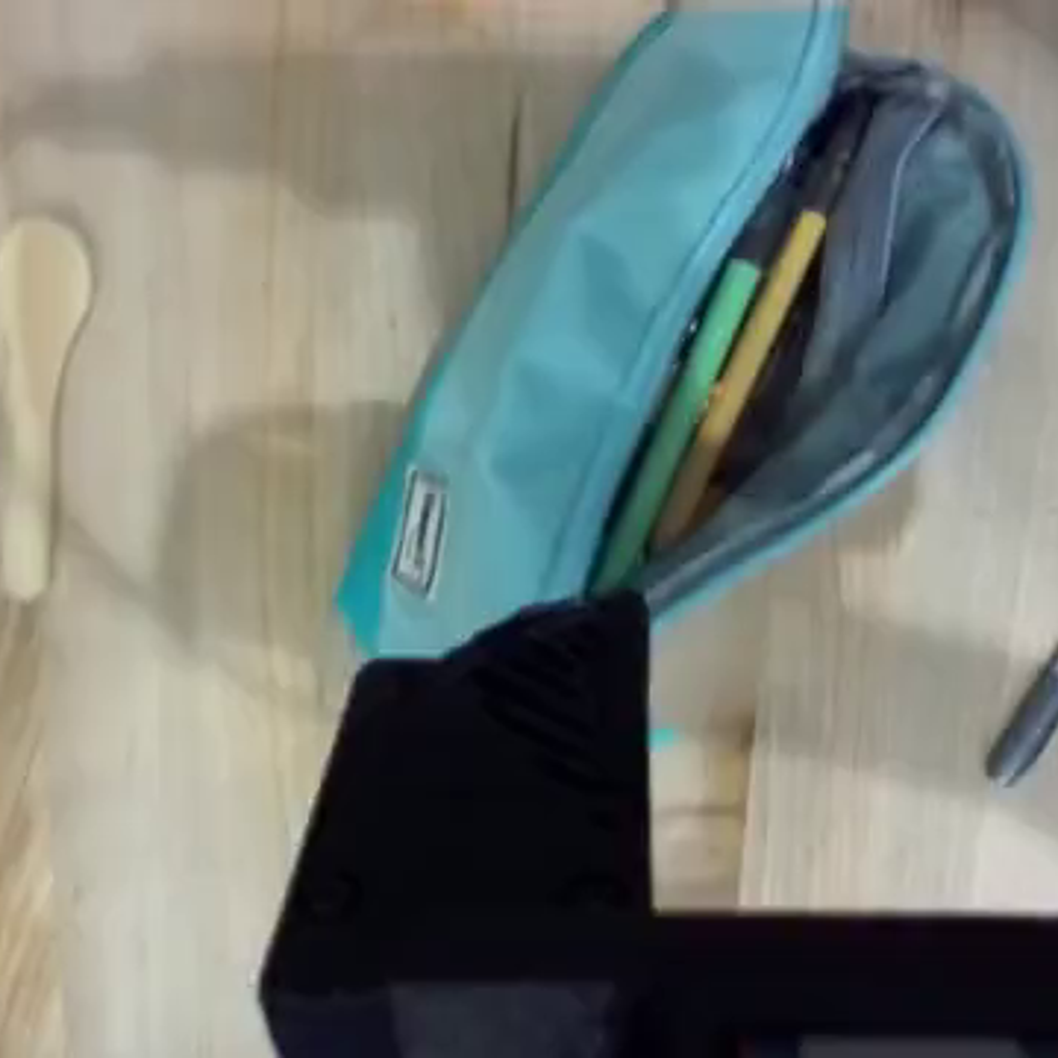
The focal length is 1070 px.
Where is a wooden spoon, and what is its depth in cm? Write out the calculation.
Location: (45, 265)
Endpoints: (14, 597), (49, 219)
Apparent span = √((49 − 14)² + (597 − 219)²) = 380 px
Physical span ≈ 11.0 cm
Distance from the camera = focal length × physical span ÷ apparent span = 1070 × 11.0 ÷ 380 = 31.0 cm
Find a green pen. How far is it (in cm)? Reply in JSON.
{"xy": [730, 307], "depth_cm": 29.8}
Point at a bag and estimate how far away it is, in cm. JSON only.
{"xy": [539, 395], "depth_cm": 26.1}
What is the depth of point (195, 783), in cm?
34.4
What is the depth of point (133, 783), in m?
0.341
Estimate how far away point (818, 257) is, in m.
0.310
